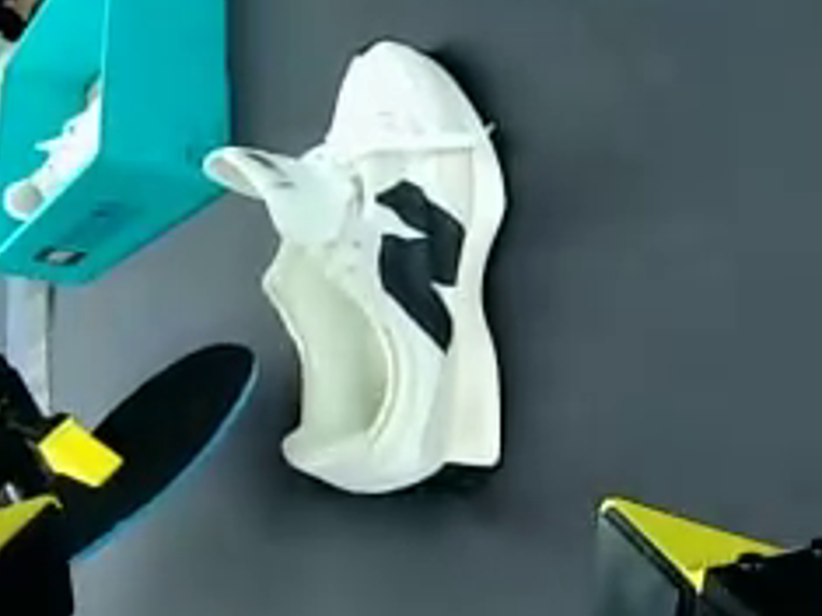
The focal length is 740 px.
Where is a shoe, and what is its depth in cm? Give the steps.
Pixel: (393, 208)
Edges: (271, 299), (490, 239)
Span in pixels = √((490 - 271)² + (299 - 239)²) = 227 px
Actual span ≈ 13.6 cm
Distance from the camera = focal length · actual span / span in pixels = 740 · 13.6 / 227 = 44.3 cm
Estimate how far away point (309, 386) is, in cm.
43.6
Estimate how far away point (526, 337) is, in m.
0.420
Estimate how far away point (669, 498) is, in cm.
33.4
